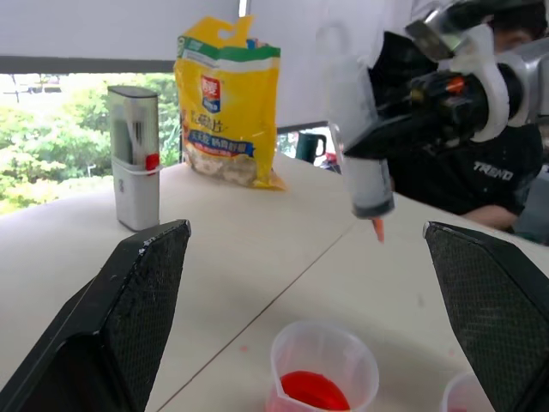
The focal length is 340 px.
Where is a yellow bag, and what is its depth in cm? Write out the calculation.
Position in the image: (226, 76)
Edges: (226, 23), (230, 180)
Span in the image = √((230 − 226)² + (180 − 23)²) = 157 px
True span ≈ 27.1 cm
Depth = focal length × true span / span in the image = 340 × 27.1 / 157 = 58.7 cm
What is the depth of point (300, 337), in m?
0.262
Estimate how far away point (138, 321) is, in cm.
6.8
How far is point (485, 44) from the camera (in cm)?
23.7
